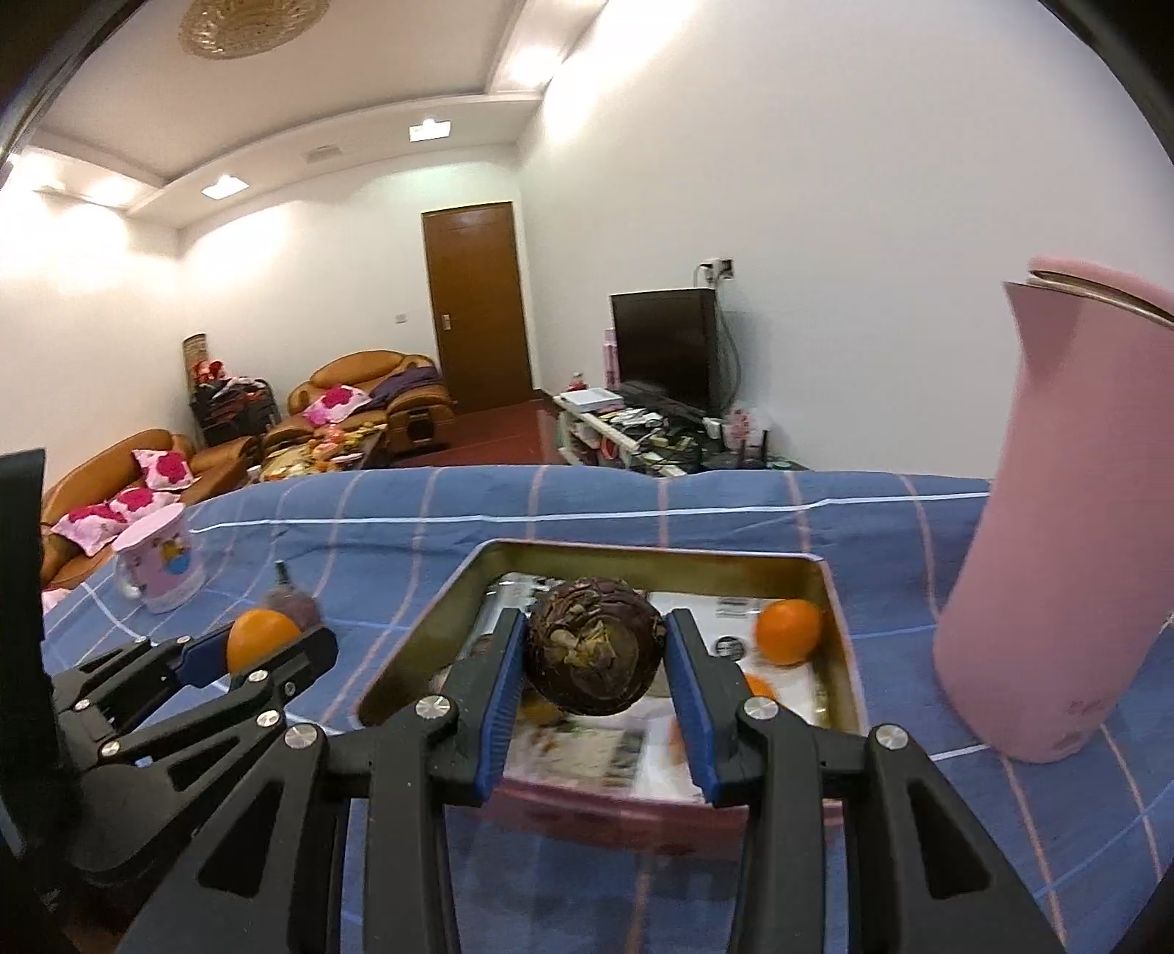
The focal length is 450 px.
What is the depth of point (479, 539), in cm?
31.1
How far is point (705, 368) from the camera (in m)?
1.469
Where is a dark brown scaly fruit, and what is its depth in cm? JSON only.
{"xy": [596, 637], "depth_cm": 10.6}
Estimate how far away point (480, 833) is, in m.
0.147
